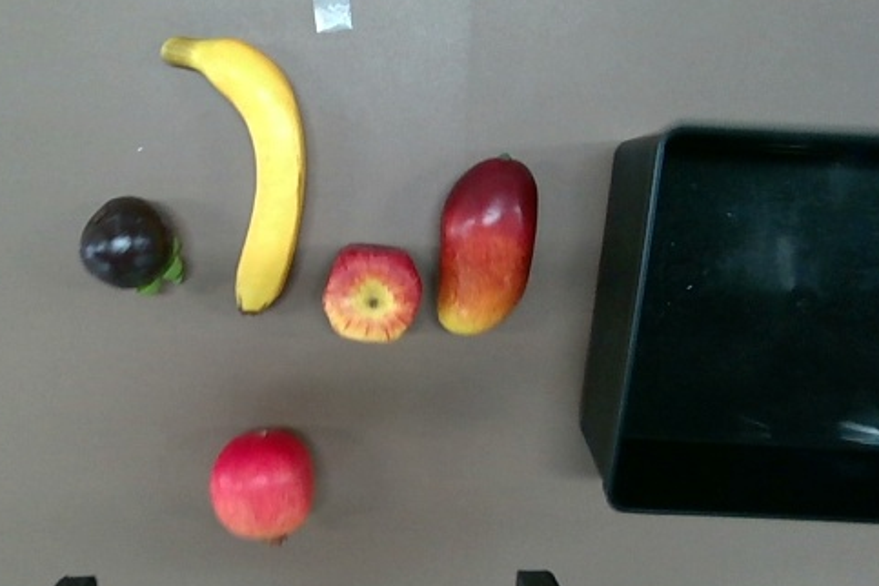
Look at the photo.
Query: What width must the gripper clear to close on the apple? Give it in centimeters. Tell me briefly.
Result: Maybe 6.3 cm.
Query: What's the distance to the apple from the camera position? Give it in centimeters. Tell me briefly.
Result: The depth is 45.8 cm.
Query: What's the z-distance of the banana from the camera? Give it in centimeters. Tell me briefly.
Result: 45.8 cm.
